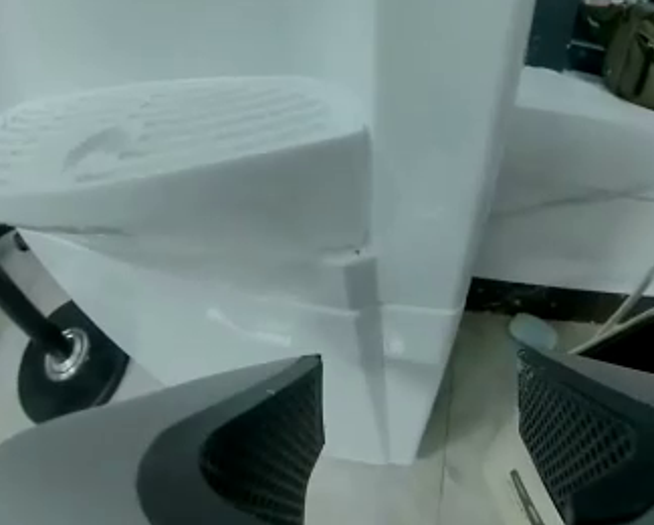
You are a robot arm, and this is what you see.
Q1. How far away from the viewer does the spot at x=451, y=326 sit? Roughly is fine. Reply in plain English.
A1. From the viewpoint of this photo, the spot at x=451, y=326 is 4 inches away.

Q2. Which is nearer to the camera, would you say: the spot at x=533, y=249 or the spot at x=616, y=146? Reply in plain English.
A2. Weighing the spot at x=533, y=249 against the spot at x=616, y=146 for camera distance, the nearer is the spot at x=616, y=146.

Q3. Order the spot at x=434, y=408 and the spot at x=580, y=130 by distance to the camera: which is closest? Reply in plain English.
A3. Depth-wise, of the spot at x=434, y=408 and the spot at x=580, y=130, the nearer is the spot at x=580, y=130.

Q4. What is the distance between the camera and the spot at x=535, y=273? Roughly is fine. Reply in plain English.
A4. The range from the camera to the spot at x=535, y=273 is 16 inches.

